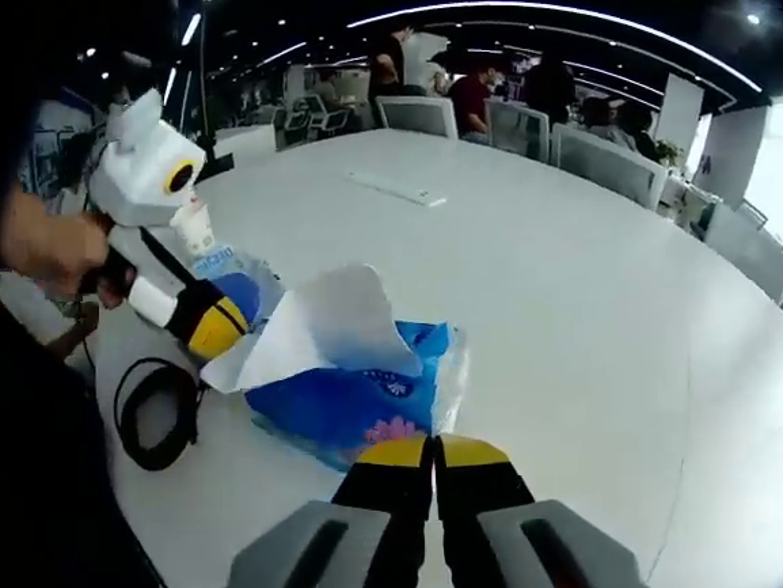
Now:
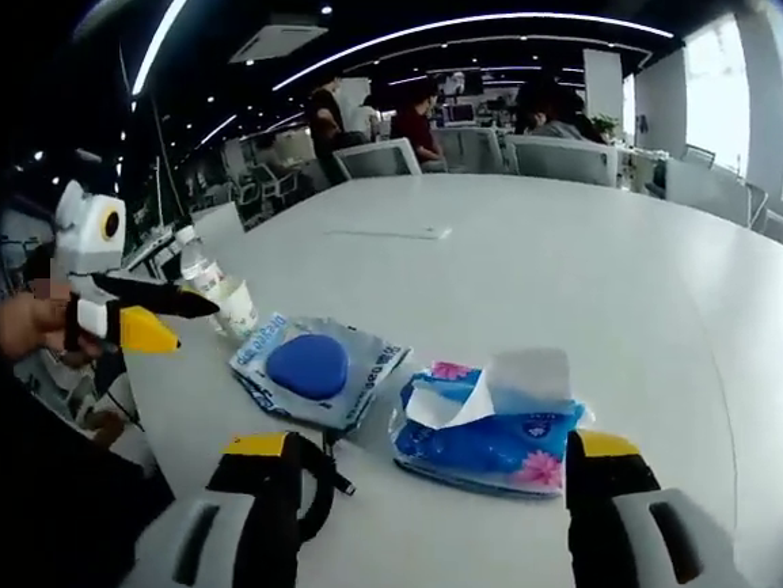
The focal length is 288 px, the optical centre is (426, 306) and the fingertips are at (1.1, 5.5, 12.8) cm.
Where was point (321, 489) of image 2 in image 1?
[179, 424]
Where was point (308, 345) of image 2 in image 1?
[235, 283]
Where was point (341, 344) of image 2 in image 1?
[260, 290]
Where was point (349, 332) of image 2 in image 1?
[273, 280]
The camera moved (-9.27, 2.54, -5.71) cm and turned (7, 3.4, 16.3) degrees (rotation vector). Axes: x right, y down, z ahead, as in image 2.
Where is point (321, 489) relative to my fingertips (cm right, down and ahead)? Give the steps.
Same point in image 1: (179, 424)
Lens distortion: too large to triangulate
Depth ≈ 19.2 cm
Right of the camera ≈ -8.8 cm
Down from the camera ≈ 15.2 cm
Offset = (right, down, depth) - fingertips = (-8.8, 15.2, 19.2) - (1.1, 5.5, 12.8) = (-9.9, 9.7, 6.4) cm
Would closing now pinch that exact spot? no
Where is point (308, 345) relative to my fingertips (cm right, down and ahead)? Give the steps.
Same point in image 1: (235, 283)
Lens distortion: too large to triangulate
Depth ≈ 32.7 cm
Right of the camera ≈ -14.3 cm
Down from the camera ≈ 4.7 cm
Offset = (right, down, depth) - fingertips = (-14.3, 4.7, 32.7) - (1.1, 5.5, 12.8) = (-15.4, -0.8, 19.9) cm
Would closing now pinch that exact spot? no
